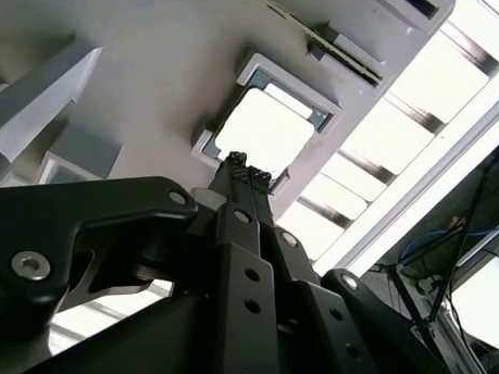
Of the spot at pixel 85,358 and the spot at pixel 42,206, the spot at pixel 85,358 is higher.
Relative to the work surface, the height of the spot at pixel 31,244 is 17.3 cm.
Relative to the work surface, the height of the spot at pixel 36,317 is 18.5 cm.
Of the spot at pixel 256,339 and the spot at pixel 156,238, the spot at pixel 256,339 is higher.
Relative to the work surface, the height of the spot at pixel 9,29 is 0.0 cm.
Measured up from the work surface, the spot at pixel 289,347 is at 17.7 cm.
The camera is 23.4 cm above the work surface.
